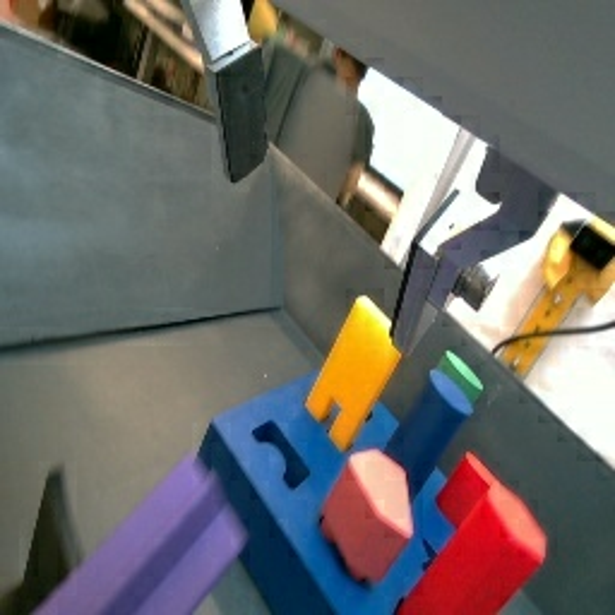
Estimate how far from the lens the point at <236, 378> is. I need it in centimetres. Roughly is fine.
44 centimetres
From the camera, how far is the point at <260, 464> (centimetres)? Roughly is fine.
29 centimetres
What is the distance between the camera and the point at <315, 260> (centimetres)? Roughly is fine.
60 centimetres
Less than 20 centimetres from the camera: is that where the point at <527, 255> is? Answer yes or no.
No
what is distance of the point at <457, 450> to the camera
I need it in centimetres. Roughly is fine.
49 centimetres
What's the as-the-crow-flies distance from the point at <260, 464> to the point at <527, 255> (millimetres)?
455 millimetres
